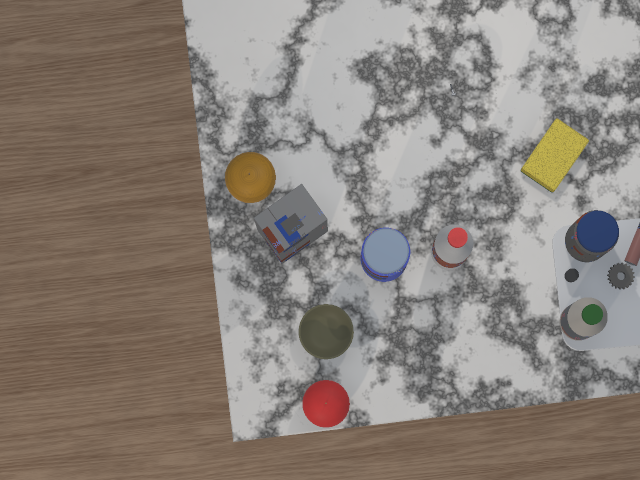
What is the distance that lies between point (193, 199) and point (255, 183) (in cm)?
73.1

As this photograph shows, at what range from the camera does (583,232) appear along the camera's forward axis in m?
3.04

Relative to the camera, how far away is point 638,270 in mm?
3180

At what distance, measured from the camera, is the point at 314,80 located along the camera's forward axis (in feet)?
11.14

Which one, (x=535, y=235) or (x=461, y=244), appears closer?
(x=461, y=244)

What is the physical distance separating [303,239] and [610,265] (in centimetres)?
48.1

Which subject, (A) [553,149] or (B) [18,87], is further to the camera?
(B) [18,87]

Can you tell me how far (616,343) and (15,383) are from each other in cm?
133.4

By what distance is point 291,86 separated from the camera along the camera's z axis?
339.4 centimetres

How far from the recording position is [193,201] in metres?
4.02

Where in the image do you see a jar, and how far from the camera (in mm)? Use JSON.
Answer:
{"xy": [385, 254], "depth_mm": 3229}

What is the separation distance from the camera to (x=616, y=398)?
3.97m

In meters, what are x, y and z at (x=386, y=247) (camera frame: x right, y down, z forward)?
(0.105, 0.012, 3.230)

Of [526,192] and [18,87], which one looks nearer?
[526,192]

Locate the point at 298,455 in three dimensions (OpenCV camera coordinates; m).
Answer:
(-0.042, 0.417, 3.966)

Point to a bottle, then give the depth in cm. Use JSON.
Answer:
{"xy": [583, 319], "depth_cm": 300.1}

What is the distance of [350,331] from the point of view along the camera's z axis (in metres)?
3.33

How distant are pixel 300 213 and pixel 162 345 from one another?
2.891 ft

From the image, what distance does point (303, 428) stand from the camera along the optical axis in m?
3.33
